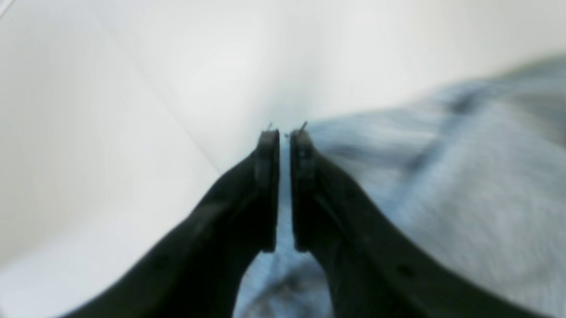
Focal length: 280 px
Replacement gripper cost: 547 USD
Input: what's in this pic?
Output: A blurry wrist-camera view of dark gripper fingers over a crumpled light blue cloth on a pale surface.
Input: Let me know the depth of the surface at <70, 63>.
Output: Looks like 24.0 centimetres.
Input: Where along the depth axis is the point seen at <158, 58>, counting from the camera?
Output: Depth: 22.9 centimetres.
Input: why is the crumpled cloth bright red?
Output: It isn't red, it's a light greyish blue.
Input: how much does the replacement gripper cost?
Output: It costs 547 USD.
Input: What's the distance from my viewpoint to the surface at <7, 112>?
Output: About 25.2 centimetres.
